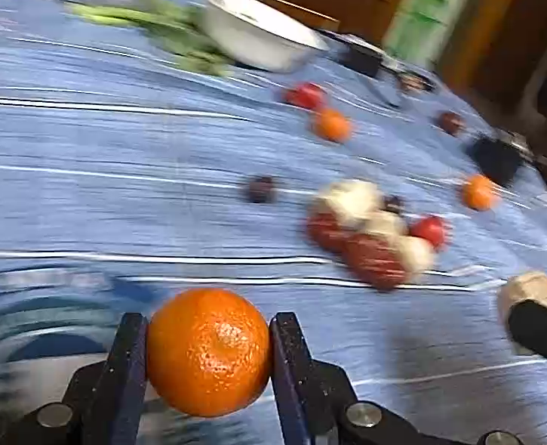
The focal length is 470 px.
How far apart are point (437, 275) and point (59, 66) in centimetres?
33.4

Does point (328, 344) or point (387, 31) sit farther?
point (387, 31)

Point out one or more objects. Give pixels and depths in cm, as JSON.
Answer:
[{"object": "orange tangerine", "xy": [210, 351], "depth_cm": 10.3}, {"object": "round printed mat", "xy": [53, 323], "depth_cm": 18.1}]

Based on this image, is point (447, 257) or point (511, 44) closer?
point (447, 257)

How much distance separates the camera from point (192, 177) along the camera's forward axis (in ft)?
0.98

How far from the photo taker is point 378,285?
0.930ft

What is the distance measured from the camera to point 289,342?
0.11 metres

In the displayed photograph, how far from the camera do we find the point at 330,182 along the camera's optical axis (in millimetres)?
362

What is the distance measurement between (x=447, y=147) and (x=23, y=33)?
496 mm

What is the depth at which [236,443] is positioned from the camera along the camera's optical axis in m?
0.18

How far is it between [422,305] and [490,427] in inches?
3.72

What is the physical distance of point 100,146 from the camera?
284 mm

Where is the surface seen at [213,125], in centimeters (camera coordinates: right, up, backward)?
(-4.6, 7.5, -35.2)

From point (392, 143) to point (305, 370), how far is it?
408 millimetres

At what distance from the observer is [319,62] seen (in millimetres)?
593

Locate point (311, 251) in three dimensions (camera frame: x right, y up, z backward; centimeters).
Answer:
(2.4, -1.8, -29.1)

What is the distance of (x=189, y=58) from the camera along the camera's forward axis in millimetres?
439

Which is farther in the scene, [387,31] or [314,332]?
[387,31]
